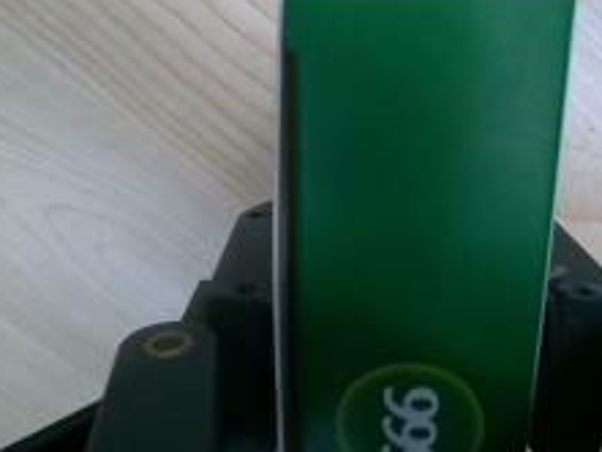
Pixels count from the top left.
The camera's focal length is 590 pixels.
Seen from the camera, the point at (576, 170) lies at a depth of 19.4 cm.
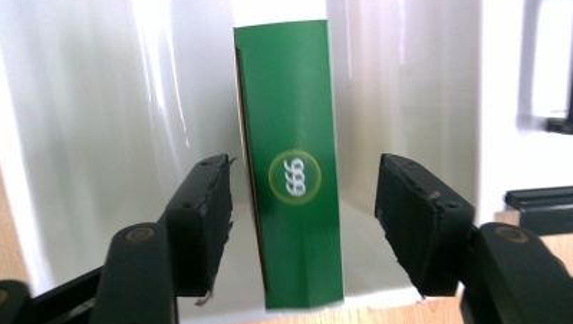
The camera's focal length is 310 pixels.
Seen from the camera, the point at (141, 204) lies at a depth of 22.7 cm.
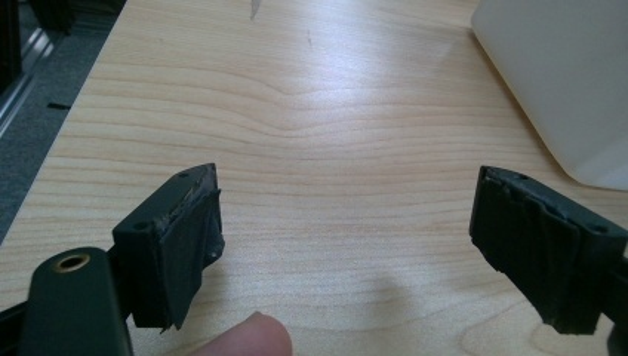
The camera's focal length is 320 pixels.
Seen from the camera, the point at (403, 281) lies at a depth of 11.5 cm.
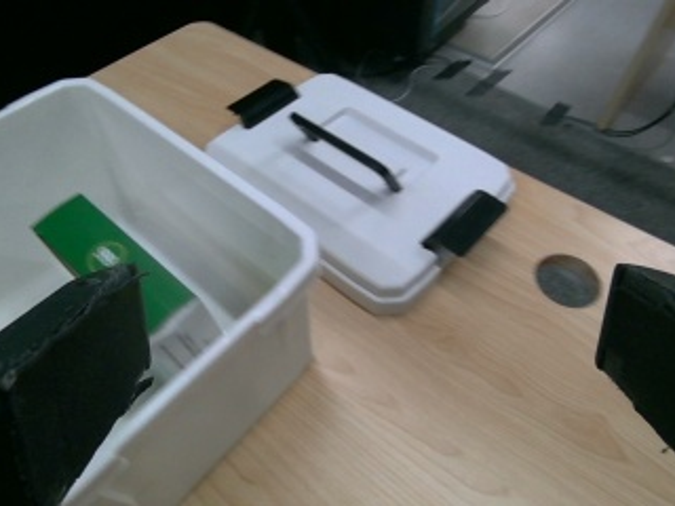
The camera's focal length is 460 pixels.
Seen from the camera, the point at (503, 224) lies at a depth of 38.6 cm.
